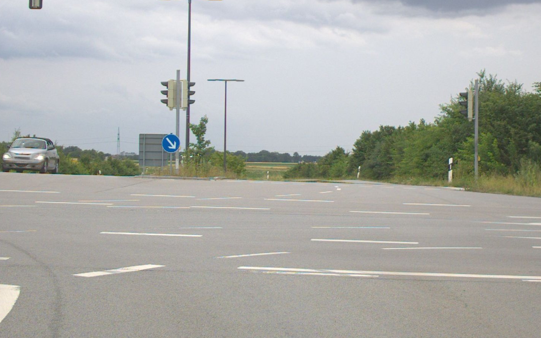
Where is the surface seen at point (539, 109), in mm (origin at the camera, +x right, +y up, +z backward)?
(10031, 2215, -48453)

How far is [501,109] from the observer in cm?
5081

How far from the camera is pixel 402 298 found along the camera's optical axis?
40.2ft

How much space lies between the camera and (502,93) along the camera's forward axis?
51.1 metres

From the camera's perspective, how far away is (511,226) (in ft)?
71.3

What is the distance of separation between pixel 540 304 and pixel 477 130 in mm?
42425

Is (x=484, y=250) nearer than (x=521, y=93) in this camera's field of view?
Yes

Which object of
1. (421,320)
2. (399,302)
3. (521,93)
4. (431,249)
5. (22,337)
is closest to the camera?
(22,337)

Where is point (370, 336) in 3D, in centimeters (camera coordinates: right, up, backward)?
(77, -127, -995)

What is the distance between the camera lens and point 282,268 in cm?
1425

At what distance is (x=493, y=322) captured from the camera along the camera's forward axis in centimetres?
1089

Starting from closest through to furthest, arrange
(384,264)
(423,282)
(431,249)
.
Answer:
(423,282) < (384,264) < (431,249)

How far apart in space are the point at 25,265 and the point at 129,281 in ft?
5.47

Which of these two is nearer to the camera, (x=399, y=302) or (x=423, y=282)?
(x=399, y=302)

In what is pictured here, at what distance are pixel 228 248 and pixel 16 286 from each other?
4.70 m

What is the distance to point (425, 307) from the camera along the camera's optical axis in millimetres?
11686

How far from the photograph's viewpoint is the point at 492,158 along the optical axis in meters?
48.3

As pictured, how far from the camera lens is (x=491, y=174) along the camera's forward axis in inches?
1563

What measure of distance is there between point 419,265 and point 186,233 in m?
4.40

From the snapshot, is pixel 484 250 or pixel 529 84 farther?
pixel 529 84

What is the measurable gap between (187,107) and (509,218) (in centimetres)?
2144

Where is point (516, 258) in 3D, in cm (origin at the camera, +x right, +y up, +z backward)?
(308, -112, -1625)

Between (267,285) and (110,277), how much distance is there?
1.62m
